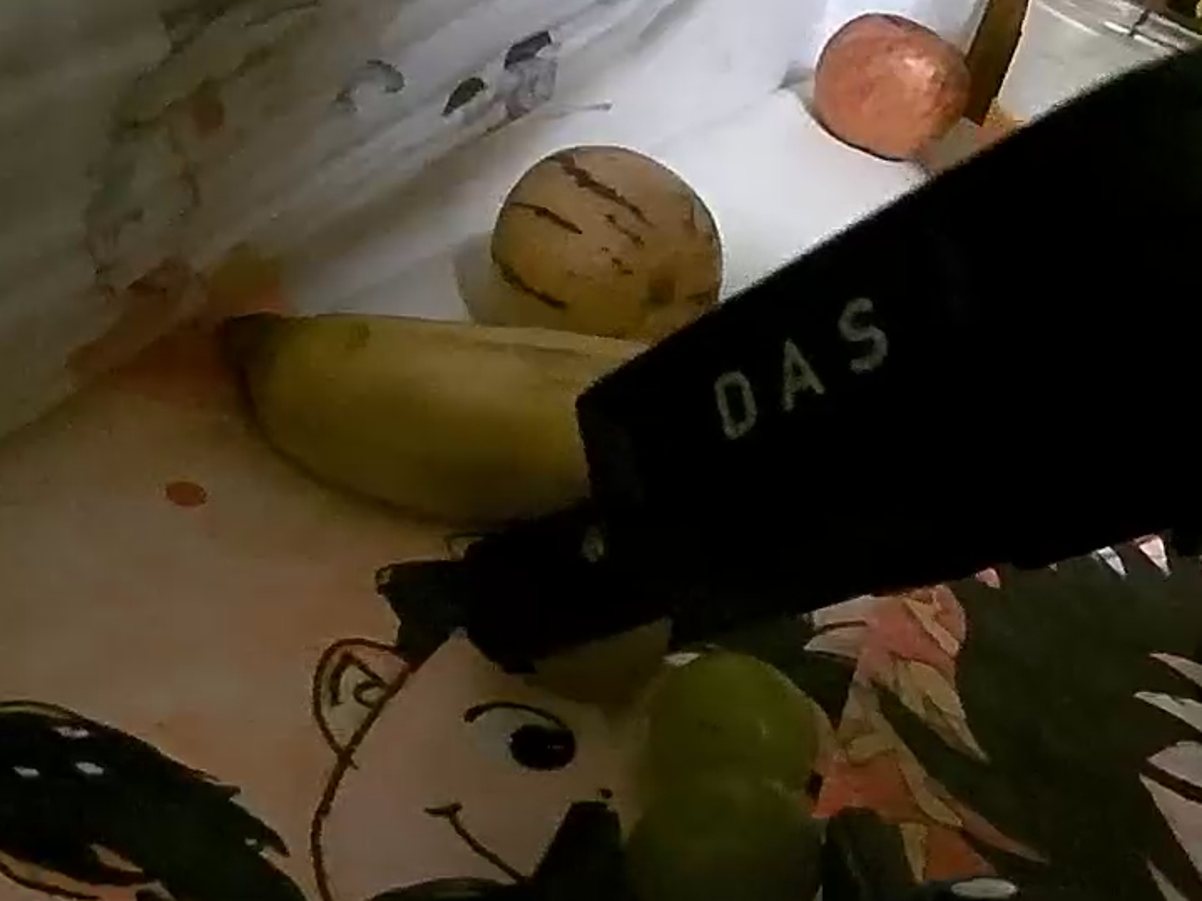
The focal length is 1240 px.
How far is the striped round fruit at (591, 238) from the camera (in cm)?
27.0
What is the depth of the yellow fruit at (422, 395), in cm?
21.5
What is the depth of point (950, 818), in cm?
19.9
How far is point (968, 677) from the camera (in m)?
0.232
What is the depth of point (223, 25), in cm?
14.7
